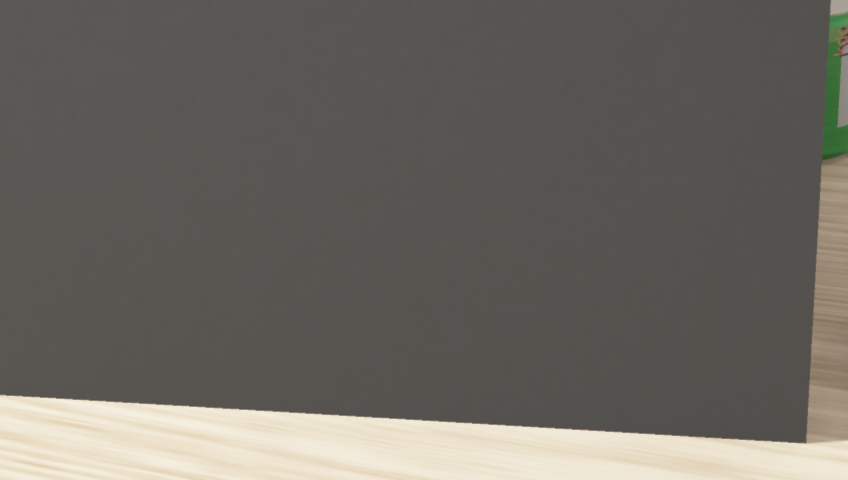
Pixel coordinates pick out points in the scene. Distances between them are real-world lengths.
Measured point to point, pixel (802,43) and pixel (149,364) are 0.316 m apart.
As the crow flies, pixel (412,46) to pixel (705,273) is 0.148 m.
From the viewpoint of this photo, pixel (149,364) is 0.698 m away.
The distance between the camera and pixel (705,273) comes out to 0.625 m.
